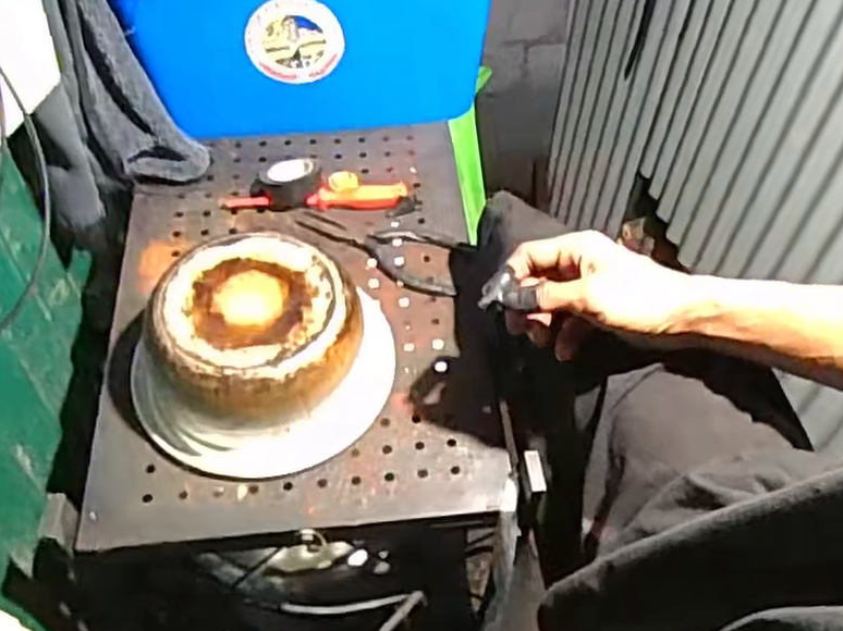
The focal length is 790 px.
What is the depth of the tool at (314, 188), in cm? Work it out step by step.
Edges: (225, 198), (408, 198)
Actual size across the view ≈ 17.2 cm
Apparent size = 408 − 225 = 183 px
Distance = focal length × actual size / apparent size = 790 × 17.2 / 183 = 74.3 cm
